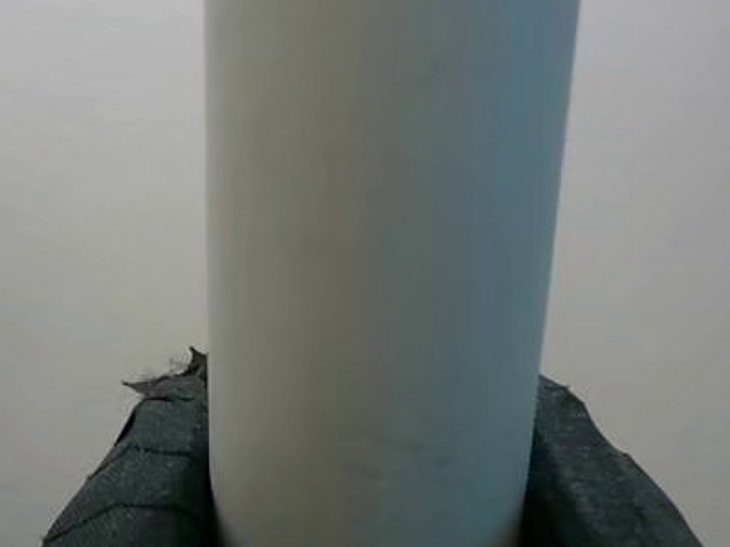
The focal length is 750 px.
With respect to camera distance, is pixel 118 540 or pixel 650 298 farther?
pixel 650 298

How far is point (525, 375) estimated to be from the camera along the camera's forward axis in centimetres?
6.6

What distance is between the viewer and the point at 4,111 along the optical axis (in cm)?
59.9

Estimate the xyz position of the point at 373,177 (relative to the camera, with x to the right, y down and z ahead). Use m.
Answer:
(0.000, -0.007, 0.058)

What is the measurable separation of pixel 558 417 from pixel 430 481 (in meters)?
0.021

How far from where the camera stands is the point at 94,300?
1.914 ft

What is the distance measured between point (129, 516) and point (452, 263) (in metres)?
0.035

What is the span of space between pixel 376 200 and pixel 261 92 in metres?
0.013

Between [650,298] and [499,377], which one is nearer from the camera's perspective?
[499,377]

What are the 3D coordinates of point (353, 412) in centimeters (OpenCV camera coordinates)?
(-0.1, 1.1, 6.0)

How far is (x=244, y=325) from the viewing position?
6.2 cm

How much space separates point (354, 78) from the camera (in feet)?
0.188

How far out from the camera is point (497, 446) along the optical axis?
2.55 inches

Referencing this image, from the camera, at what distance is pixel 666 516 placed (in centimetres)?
6.6

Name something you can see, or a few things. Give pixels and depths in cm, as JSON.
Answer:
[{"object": "tube", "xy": [393, 296], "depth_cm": 5.9}]

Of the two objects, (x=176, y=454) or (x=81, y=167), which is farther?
(x=81, y=167)

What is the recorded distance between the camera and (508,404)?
2.54 inches

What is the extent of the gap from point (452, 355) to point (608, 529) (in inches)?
0.78
